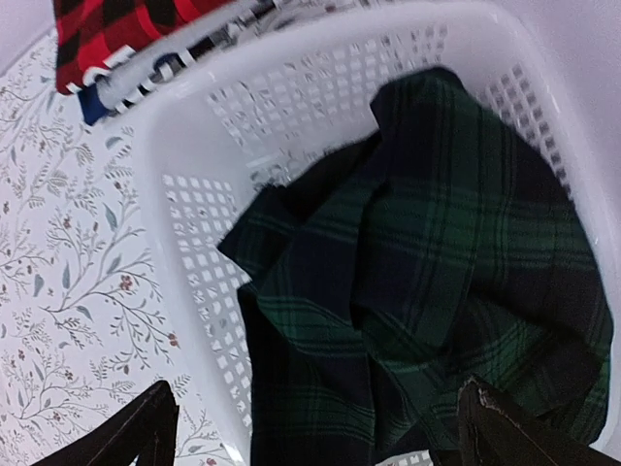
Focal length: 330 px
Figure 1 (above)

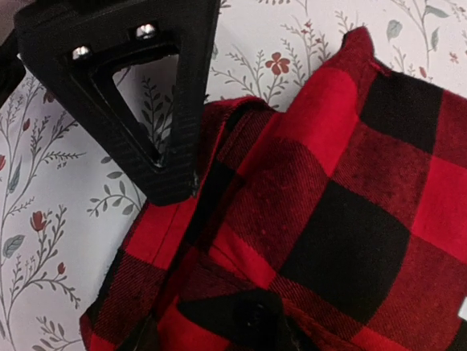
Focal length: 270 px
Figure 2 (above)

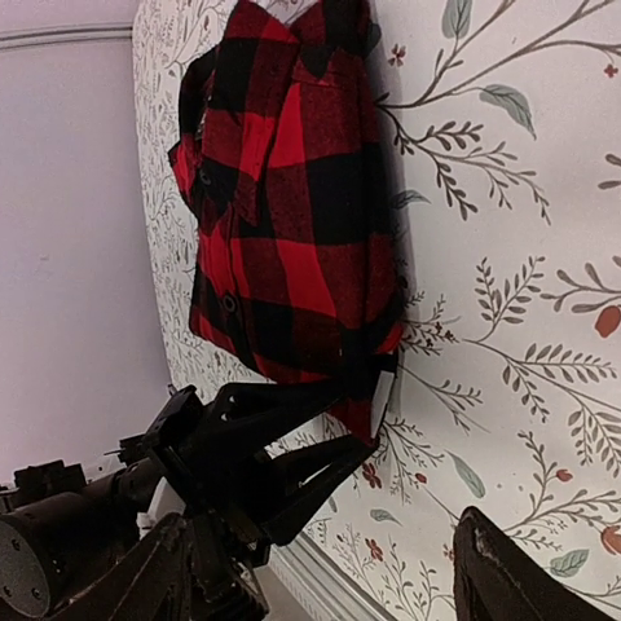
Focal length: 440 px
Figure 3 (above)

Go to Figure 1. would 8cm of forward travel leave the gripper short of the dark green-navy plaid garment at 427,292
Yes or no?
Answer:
No.
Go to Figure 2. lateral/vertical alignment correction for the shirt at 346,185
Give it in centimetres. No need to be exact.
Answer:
Right 4cm, up 5cm.
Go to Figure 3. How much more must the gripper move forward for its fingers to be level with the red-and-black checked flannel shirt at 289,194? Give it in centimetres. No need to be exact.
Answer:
15cm.
